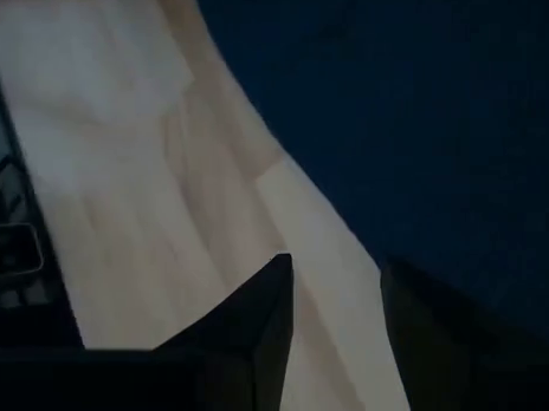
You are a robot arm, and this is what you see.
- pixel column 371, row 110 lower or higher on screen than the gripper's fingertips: Higher
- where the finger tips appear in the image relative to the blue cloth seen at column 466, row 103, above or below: Below
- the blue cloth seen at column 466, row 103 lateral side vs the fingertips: Right
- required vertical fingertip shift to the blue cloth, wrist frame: Up 4 cm
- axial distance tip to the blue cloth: 7 cm
